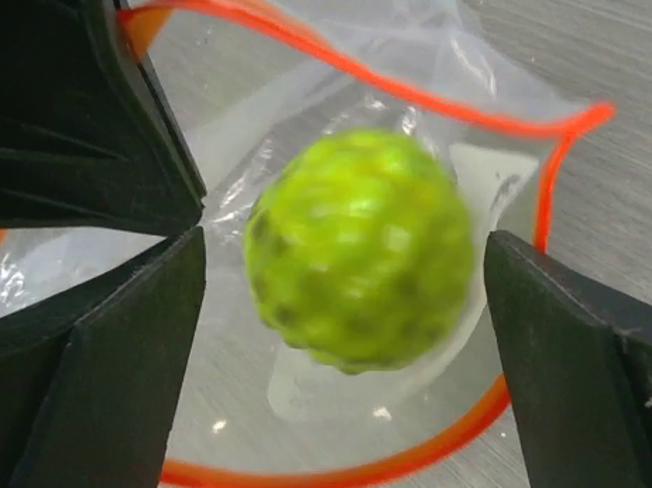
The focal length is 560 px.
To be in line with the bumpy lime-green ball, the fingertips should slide 0.5 cm to the right.
